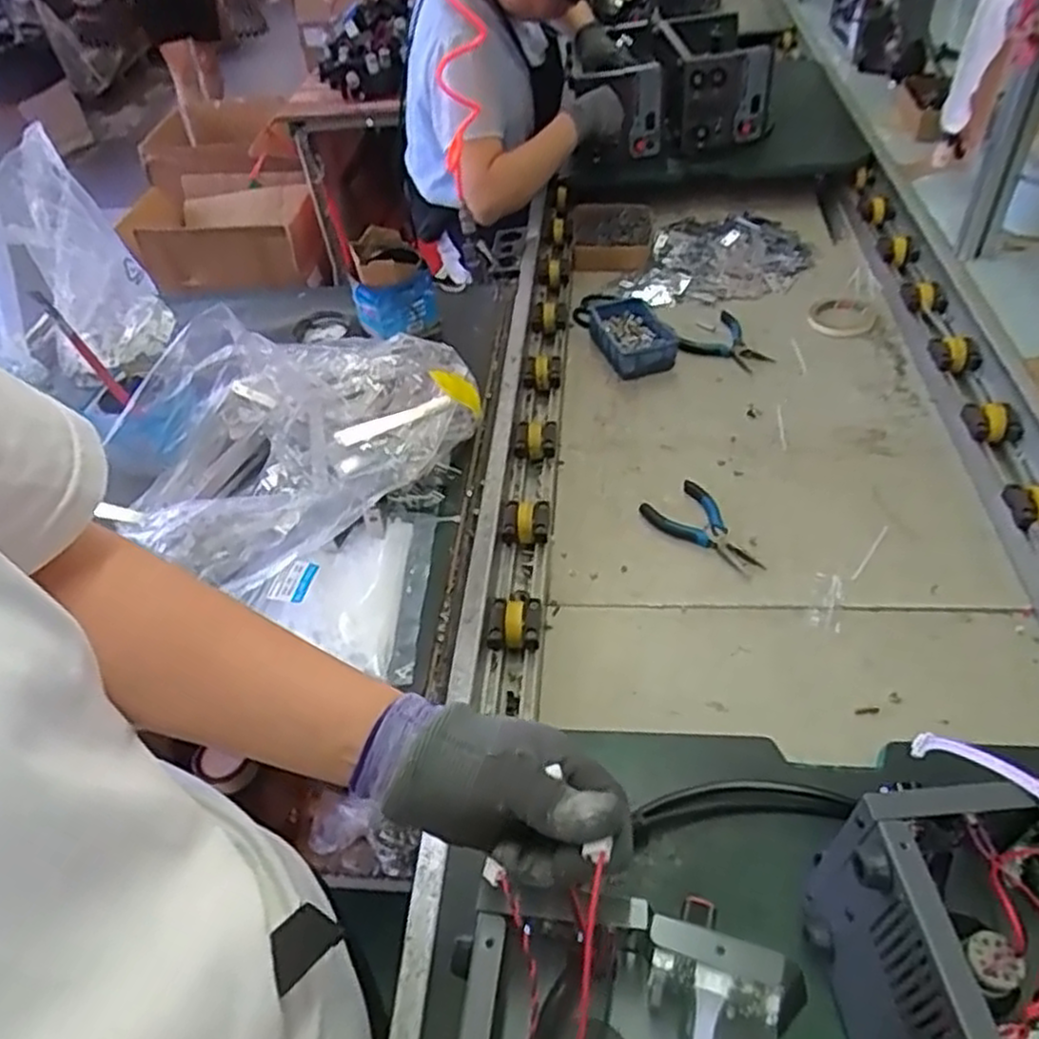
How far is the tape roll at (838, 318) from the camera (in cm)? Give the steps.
Edge pixels: (807, 317), (877, 317)
True size across the line of sight ≈ 10.7 cm
Size in pixels = 877 − 807 = 70 px
Focal length ≈ 760 px
Depth = focal length × true size ÷ size in pixels = 760 × 10.7 ÷ 70 = 116.2 cm
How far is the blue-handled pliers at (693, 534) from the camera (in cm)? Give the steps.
Edge pixels: (640, 504), (764, 568)
True size across the line of sight ≈ 16.3 cm
Size in pixels = √((764 − 640)² + (568 − 504)²) = 140 px
Depth = focal length × true size ÷ size in pixels = 760 × 16.3 ÷ 140 = 88.5 cm
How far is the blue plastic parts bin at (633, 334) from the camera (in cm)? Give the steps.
Edge pixels: (591, 337), (677, 338)
True size across the line of sight ≈ 13.1 cm
Size in pixels = √((677 − 591)² + (338 − 337)²) = 86 px
Depth = focal length × true size ÷ size in pixels = 760 × 13.1 ÷ 86 = 115.8 cm
